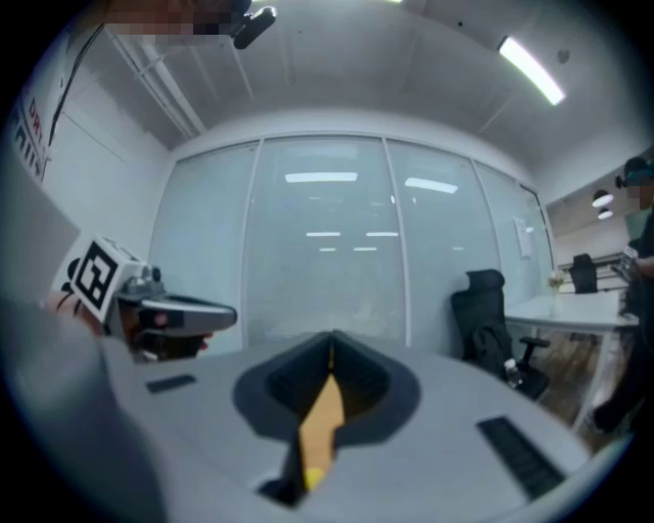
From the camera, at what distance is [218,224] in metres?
1.02

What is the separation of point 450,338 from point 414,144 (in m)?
1.73

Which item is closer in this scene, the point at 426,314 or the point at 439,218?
the point at 426,314

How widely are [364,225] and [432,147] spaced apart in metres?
1.21

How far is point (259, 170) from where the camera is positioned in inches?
43.30

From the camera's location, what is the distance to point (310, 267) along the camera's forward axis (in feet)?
3.20

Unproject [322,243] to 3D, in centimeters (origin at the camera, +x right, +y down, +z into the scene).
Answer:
(-4.7, -9.2, 100.0)

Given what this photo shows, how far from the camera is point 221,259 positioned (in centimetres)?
97.8

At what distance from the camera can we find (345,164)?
111.1 cm

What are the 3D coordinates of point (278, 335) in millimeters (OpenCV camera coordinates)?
(-329, 502, 901)

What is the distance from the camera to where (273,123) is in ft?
3.96

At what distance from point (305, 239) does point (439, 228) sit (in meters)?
1.02

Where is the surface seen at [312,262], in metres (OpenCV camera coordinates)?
(-0.112, 0.028, 0.980)

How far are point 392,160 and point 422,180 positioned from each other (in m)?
0.30

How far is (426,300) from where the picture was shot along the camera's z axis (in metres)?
0.94

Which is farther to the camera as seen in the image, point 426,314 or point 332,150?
point 332,150

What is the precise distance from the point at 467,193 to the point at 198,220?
2413mm

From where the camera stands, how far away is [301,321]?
3.016ft

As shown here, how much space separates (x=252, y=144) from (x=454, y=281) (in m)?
2.08

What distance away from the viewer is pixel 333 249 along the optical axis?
99.5 cm

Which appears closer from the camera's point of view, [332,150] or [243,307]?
[243,307]
